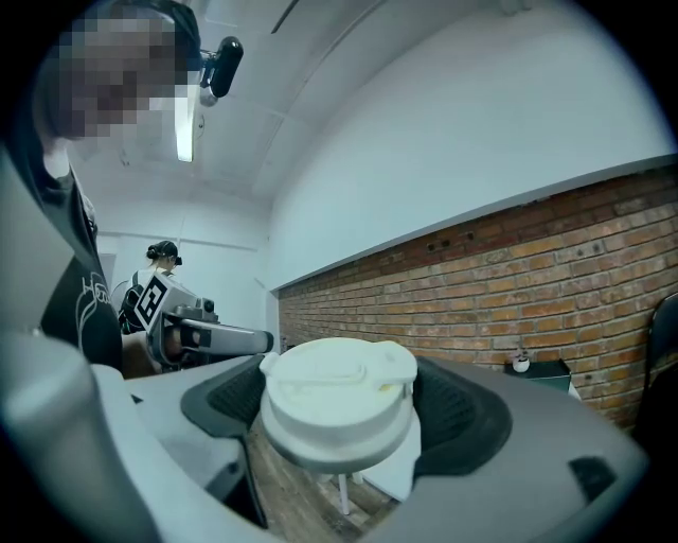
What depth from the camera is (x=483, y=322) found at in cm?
50.8

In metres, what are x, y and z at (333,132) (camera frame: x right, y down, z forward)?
(-0.048, -1.459, 1.291)

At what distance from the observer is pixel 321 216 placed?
4.275 feet

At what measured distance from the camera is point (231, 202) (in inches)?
91.01

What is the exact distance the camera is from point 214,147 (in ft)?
4.883

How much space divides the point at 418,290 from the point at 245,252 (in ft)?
8.353

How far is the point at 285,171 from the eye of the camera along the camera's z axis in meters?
2.103

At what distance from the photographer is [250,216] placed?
250.1cm

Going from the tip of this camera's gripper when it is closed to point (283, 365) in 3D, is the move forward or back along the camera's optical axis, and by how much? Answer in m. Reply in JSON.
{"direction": "back", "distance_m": 0.029}

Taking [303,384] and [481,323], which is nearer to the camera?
[303,384]

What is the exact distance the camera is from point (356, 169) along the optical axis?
99.2 centimetres

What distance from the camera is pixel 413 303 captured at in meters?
0.778

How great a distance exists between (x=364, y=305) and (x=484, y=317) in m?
0.682

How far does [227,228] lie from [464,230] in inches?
115.69

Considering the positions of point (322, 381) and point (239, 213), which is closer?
point (322, 381)

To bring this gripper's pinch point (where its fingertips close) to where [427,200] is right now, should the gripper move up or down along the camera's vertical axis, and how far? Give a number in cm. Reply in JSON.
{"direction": "up", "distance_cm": 38.4}

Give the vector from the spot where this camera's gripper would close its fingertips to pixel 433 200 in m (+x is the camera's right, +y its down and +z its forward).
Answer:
(0.417, -0.376, 0.480)

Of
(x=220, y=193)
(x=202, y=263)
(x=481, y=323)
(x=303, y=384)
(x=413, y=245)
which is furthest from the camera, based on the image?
(x=220, y=193)

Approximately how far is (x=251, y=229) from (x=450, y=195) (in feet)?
9.178

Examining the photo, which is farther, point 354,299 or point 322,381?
point 354,299

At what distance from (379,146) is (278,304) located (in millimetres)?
2431

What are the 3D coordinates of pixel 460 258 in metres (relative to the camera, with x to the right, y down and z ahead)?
(0.547, -0.082, 0.611)

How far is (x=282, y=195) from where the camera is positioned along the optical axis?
7.650 ft

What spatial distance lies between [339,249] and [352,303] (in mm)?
396

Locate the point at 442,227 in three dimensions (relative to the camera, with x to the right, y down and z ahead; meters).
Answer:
(0.464, -0.218, 0.621)

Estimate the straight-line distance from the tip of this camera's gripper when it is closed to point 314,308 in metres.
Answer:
1.497

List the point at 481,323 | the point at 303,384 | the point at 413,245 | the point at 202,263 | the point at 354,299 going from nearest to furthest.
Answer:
the point at 303,384, the point at 481,323, the point at 413,245, the point at 354,299, the point at 202,263
